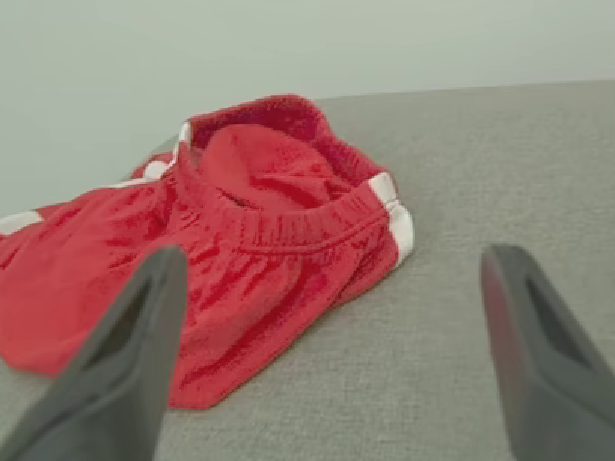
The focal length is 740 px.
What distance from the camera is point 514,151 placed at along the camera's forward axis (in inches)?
16.07

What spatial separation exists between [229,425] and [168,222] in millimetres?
143

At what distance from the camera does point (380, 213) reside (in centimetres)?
32.8

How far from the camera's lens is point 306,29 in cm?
70.9

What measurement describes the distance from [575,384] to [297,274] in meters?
0.222

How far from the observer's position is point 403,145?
448 mm

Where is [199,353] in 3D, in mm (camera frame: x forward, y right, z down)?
(289, -43, 49)

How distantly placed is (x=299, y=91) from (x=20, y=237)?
1.275 feet

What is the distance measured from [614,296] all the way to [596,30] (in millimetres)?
429

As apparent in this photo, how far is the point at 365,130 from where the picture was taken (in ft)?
1.578

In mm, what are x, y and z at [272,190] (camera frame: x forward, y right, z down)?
(371, -18, -20)

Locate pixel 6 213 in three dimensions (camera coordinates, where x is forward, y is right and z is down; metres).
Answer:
(0.916, -0.374, -0.021)

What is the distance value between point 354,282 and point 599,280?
102 millimetres

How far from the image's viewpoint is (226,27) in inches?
28.64

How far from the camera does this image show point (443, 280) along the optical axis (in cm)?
31.9

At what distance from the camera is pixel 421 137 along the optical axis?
1.480 ft

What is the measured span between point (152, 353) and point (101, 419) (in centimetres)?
1.2

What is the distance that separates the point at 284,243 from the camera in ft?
0.989
